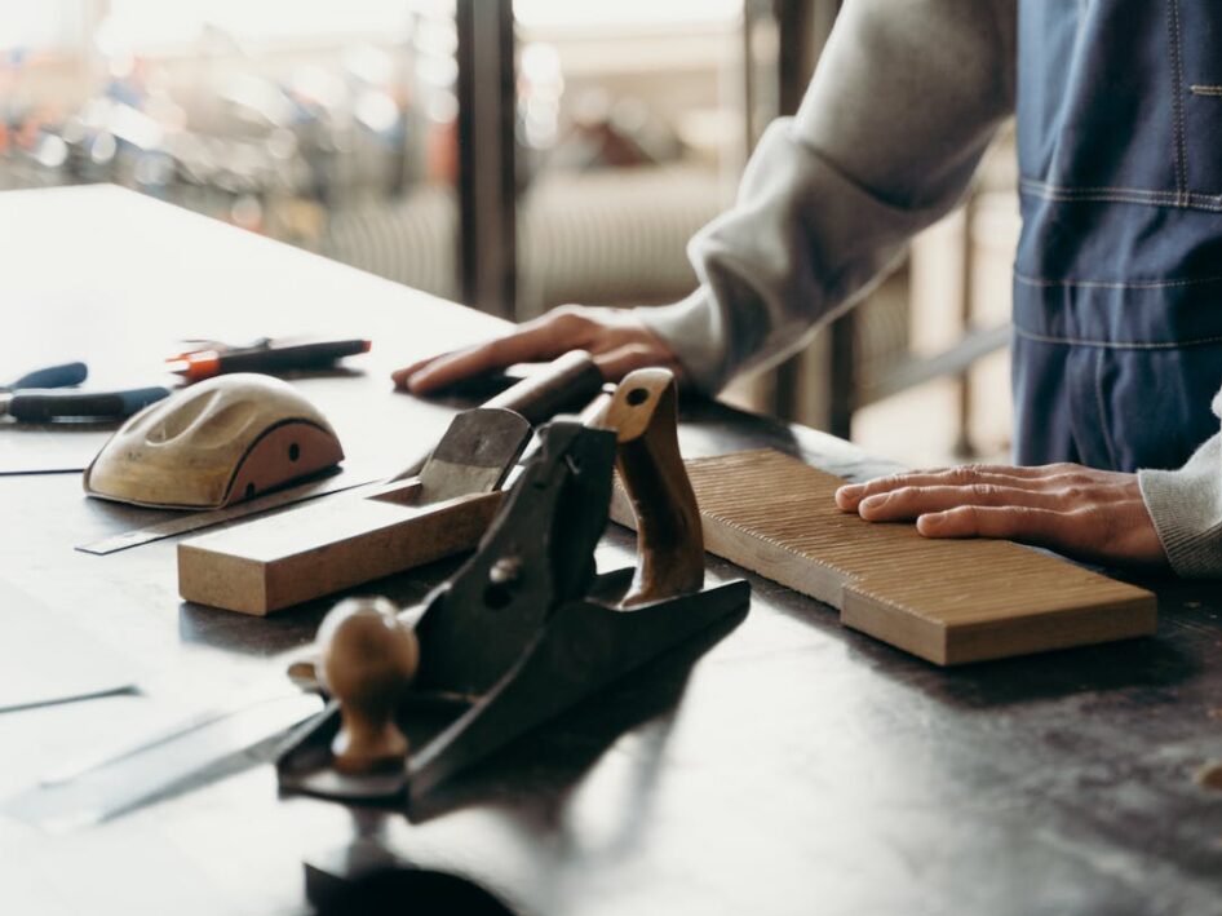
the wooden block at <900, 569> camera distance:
129.3 cm
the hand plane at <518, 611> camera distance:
115.0 cm
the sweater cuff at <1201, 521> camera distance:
136.3 cm
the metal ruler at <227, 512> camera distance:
143.6 cm
